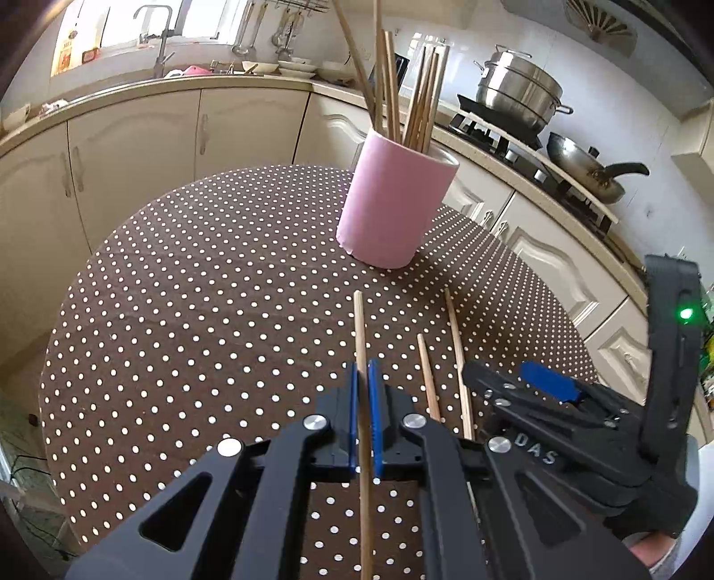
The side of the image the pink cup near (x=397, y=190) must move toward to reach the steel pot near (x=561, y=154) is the right.
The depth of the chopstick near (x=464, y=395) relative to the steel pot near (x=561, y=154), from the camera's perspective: closer.
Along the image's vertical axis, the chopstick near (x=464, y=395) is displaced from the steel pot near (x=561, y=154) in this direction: down.
